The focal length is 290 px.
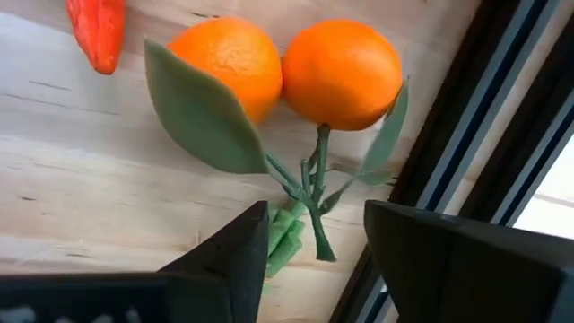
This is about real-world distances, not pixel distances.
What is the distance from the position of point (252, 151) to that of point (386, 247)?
0.052m

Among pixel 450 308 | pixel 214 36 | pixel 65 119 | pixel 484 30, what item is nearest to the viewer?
pixel 450 308

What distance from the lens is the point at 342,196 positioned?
14.9 cm

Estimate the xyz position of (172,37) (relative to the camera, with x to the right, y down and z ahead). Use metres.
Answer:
(-0.044, -0.045, 0.105)

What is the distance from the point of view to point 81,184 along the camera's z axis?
11.8 cm

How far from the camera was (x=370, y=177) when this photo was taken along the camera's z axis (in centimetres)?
14.6

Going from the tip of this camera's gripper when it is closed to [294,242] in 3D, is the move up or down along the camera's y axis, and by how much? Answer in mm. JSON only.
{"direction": "down", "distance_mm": 23}

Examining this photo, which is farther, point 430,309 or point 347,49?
point 347,49

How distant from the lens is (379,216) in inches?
3.59

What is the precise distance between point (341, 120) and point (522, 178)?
4.68 inches

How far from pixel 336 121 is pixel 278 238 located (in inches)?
2.72

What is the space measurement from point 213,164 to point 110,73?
4.7 centimetres

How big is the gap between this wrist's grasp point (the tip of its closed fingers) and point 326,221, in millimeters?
46

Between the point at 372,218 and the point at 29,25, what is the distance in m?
0.131

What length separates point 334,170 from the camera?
14.0cm

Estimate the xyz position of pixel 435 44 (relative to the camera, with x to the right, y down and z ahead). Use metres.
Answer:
(0.064, -0.052, 0.128)

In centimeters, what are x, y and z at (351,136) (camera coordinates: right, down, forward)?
(2.7, -1.1, 13.5)

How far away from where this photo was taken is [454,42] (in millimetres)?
130

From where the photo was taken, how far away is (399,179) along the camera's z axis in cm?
15.3

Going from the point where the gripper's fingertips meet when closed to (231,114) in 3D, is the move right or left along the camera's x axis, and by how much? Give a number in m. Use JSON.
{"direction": "left", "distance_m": 0.029}

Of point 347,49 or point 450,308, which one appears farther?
point 347,49

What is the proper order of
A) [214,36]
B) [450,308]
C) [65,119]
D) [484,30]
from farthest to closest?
[484,30]
[65,119]
[214,36]
[450,308]

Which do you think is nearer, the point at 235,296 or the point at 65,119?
the point at 235,296

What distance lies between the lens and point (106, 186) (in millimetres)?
121

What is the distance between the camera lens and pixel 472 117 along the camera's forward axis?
13.1 cm

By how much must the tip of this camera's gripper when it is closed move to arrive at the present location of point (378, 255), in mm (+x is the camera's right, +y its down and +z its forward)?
(17, 12, -16)

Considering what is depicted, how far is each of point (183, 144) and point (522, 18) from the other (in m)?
0.146
